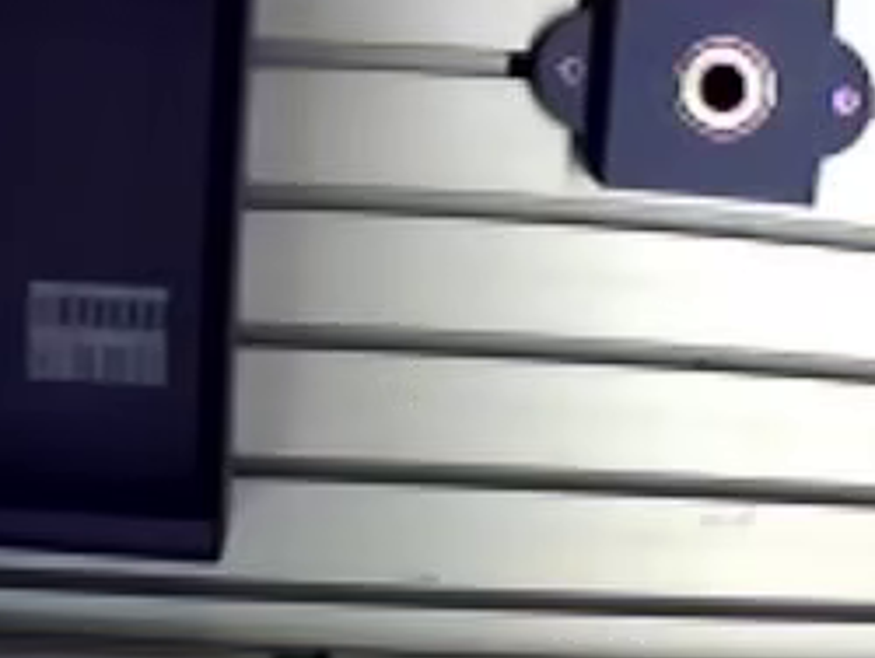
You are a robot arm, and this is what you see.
required jaw opening for the pale label ... 0.035 metres
line length the slotted aluminium table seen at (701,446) to the pale label seen at (103,327) ... 0.221 metres
the dark rectangular tray camera depth ... 0.433 metres
